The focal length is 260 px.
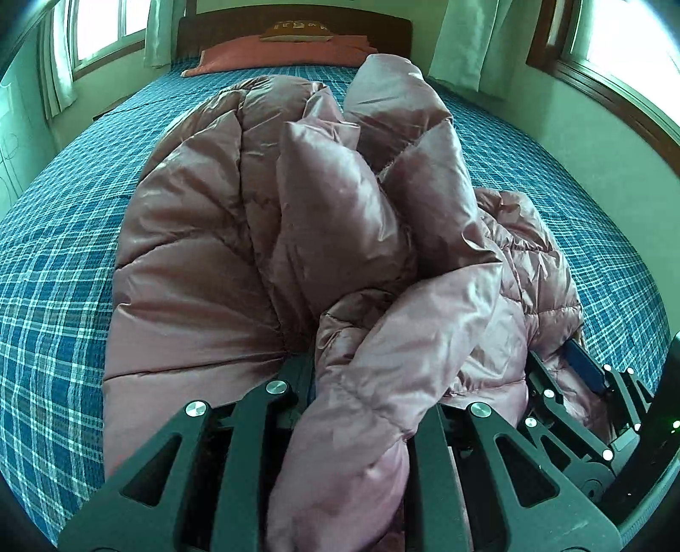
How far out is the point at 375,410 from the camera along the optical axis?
0.066m

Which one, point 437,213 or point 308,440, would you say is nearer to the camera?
point 308,440

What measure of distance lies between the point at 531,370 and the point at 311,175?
0.158 metres

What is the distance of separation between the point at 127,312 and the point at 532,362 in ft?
0.803

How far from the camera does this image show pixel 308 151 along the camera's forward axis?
0.092 metres

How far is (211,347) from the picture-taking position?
0.411ft

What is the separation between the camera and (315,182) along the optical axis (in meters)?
0.094

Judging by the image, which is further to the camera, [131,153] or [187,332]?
[131,153]

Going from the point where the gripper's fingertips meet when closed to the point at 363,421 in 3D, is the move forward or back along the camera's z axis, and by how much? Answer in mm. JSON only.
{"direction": "back", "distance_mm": 67}

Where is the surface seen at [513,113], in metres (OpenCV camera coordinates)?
(0.658, -0.620, 0.695)

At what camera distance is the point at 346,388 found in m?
0.074

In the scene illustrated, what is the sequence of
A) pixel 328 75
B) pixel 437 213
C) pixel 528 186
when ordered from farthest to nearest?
1. pixel 328 75
2. pixel 528 186
3. pixel 437 213

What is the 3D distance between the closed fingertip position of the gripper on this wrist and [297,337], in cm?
2.2

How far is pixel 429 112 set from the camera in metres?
0.102

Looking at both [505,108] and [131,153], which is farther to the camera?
[505,108]

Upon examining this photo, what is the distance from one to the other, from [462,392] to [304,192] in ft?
0.344

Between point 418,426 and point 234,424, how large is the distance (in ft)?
0.177

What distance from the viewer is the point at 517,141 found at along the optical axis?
1.810 ft

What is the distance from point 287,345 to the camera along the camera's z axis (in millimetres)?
136

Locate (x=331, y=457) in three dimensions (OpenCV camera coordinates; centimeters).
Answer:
(-0.2, 4.6, 5.6)

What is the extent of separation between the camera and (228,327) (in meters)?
0.132

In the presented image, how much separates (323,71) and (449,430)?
110.6cm

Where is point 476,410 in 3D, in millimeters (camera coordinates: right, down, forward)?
(44, 43, 68)

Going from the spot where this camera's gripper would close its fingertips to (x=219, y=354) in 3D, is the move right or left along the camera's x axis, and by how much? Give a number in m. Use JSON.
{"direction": "left", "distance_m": 0.063}

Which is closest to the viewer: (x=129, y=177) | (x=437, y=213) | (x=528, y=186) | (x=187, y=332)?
(x=437, y=213)

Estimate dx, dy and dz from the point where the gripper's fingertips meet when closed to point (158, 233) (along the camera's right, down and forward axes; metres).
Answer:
(-0.109, -0.061, 0.000)

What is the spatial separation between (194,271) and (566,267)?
0.280 m
